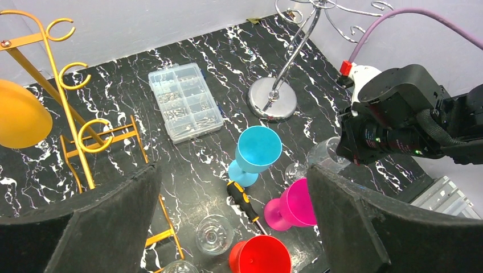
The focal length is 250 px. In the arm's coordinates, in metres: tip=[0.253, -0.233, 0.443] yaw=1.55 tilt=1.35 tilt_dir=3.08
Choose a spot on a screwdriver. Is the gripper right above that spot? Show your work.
Screwdriver: at (235, 190)
Spot straight below the gripper: (202, 232)
Gap right in the image ~ 0.072 m
Gap up in the image ~ 0.096 m
Image right, in the arm's axes = (cos(yaw), sin(yaw)) = (cos(1.55), sin(1.55)) = (0.021, 1.000)
Image up, in the arm's axes = (-sin(yaw), cos(yaw)) = (-1.000, 0.021)
Move = gap right * image right + gap up * image up = 0.072 * (0.021, 1.000) + 0.096 * (-1.000, 0.021) = (-0.094, 0.074) m
Target = tip + move = (0.253, -0.233) + (-0.094, 0.074) = (0.159, -0.159) m
Length of the move = sqrt((-0.094)**2 + 0.074**2) = 0.120 m
Lined up (within 0.02 m)? 0.120 >= 0.02, so no
